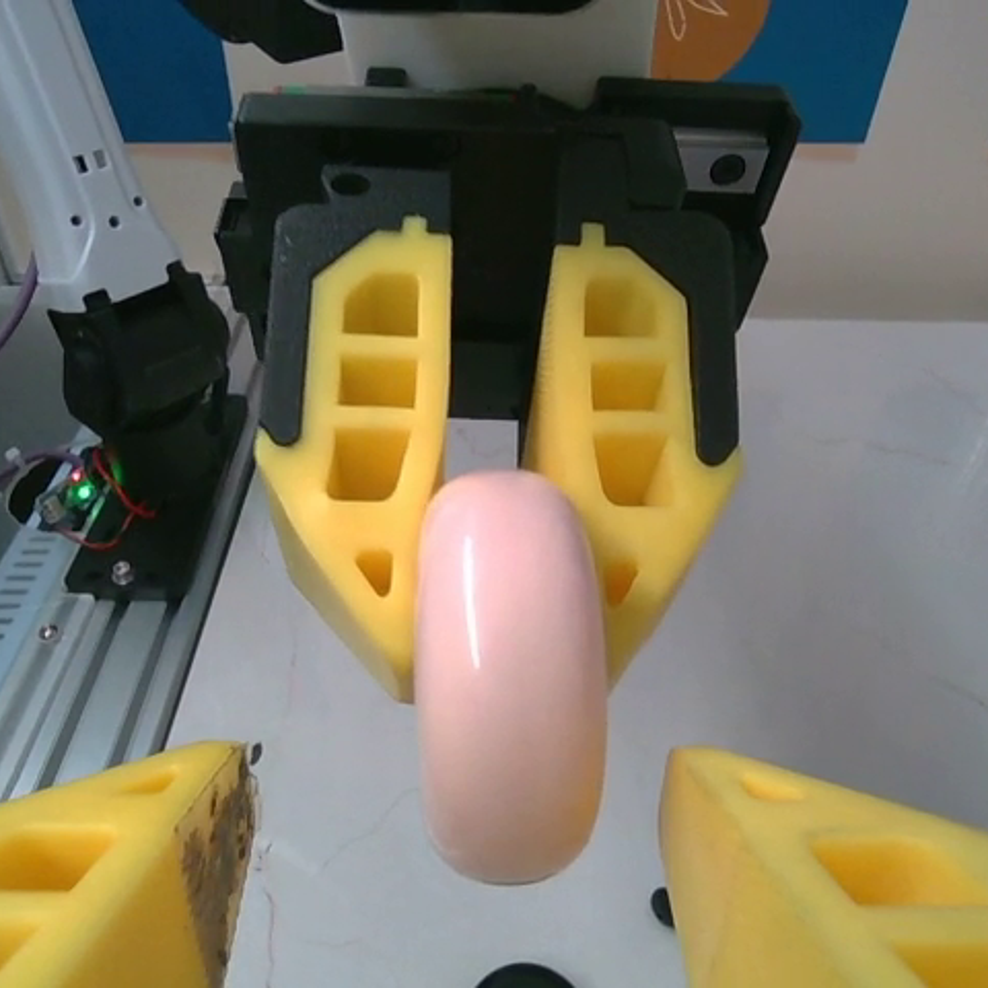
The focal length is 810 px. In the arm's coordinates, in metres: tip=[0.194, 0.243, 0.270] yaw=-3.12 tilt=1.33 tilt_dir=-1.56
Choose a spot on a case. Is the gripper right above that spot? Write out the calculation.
Case: pixel (507, 700)
Spot straight below the gripper: (458, 784)
Gap right in the image ≈ 0.005 m
Gap up in the image ≈ -0.002 m
Image right, in the arm's axes = (cos(yaw), sin(yaw)) = (cos(-3.12), sin(-3.12)) = (-1.000, -0.022)
Image up, in the arm's axes = (-sin(yaw), cos(yaw)) = (0.022, -1.000)
Move = gap right × image right + gap up × image up = 0.005 × (-1.000, -0.022) + (-0.002) × (0.022, -1.000) = (-0.005, 0.002) m
Target = tip + move = (0.194, 0.243) + (-0.005, 0.002) = (0.189, 0.245) m
Distance to move = √((-0.005)² + 0.002²) = 0.005 m
Lined up (within 0.02 m)? 0.005 < 0.02, so yes
